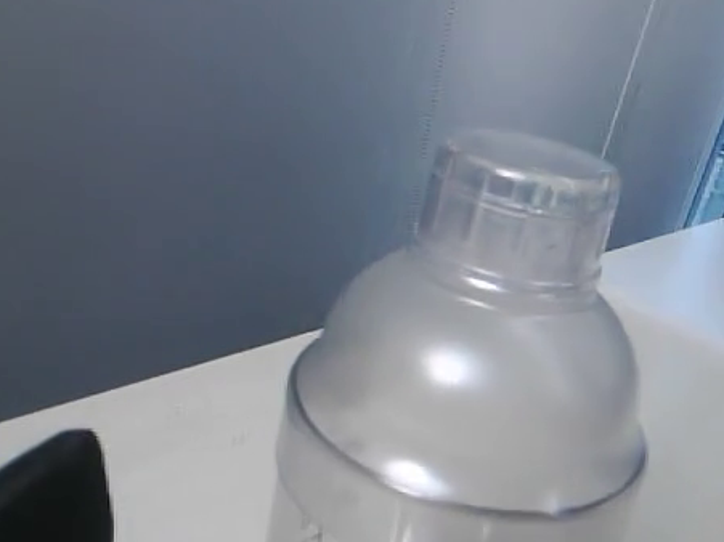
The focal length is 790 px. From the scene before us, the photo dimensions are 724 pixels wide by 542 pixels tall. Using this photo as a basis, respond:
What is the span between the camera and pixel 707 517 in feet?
1.446

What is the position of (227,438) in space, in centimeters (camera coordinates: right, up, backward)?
(-7.5, -9.3, -44.7)

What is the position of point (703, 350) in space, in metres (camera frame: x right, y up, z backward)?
(0.291, -0.068, -0.657)

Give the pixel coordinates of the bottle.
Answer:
[469, 457]

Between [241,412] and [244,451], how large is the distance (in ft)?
0.126

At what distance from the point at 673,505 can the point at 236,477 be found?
24.7 centimetres

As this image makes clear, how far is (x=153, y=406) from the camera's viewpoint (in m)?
0.466

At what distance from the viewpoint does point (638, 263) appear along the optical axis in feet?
2.704

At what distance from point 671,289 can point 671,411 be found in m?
0.250

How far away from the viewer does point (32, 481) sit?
0.102 m

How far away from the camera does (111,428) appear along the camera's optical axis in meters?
0.440

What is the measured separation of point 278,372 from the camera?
0.524 meters

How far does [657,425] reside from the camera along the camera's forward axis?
524 millimetres

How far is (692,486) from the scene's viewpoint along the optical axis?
46.6 cm
